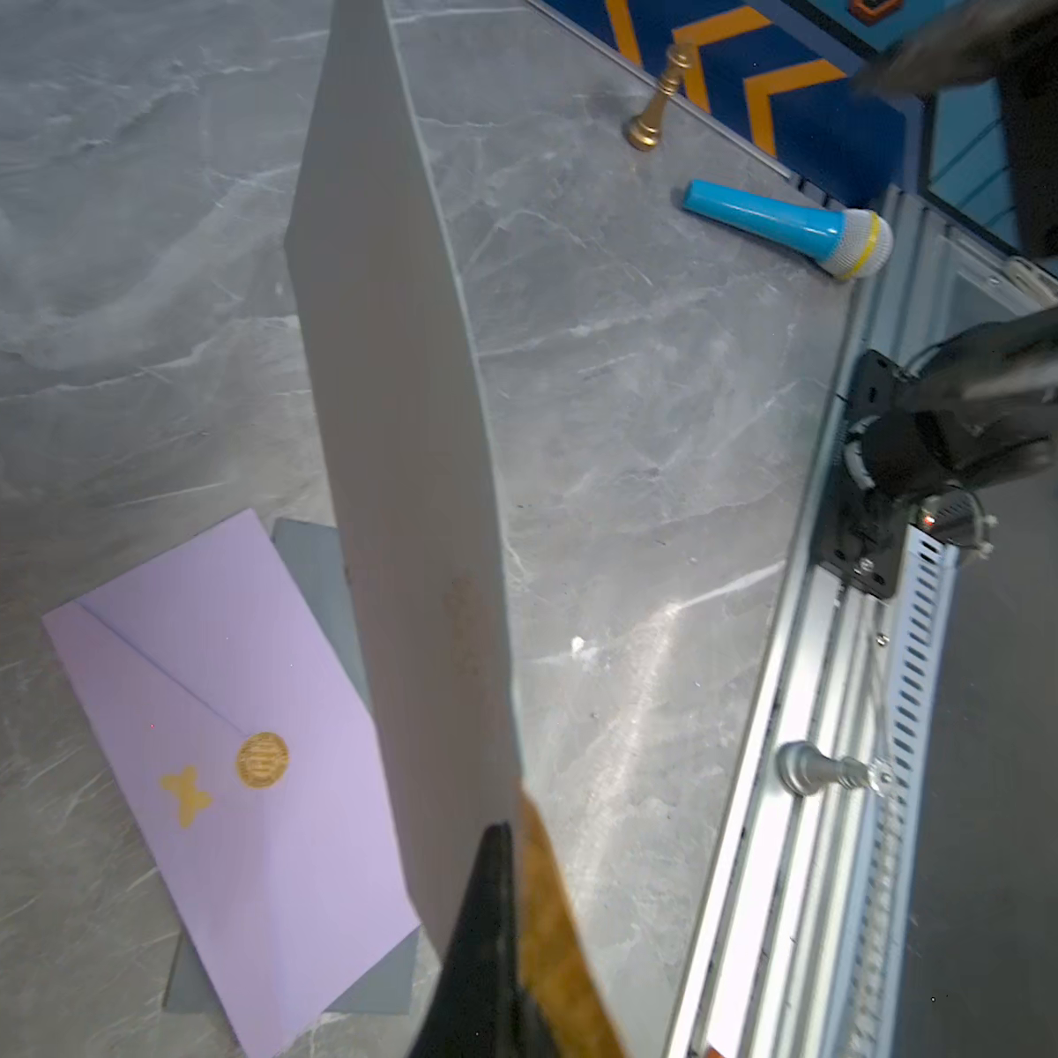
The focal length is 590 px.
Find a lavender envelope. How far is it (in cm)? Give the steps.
Position in the image: (193, 648)
Opposite edges: (154, 559), (353, 983)
Size in pixels = √((353 - 154)² + (983 - 559)²) = 468 px
Physical size ≈ 22.0 cm
Distance = focal length · physical size / size in pixels = 590 · 22.0 / 468 = 27.7 cm
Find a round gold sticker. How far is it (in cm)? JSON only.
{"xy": [264, 758], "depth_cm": 29.6}
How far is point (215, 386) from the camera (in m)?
0.354
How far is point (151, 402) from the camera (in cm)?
34.1
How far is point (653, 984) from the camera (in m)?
0.320
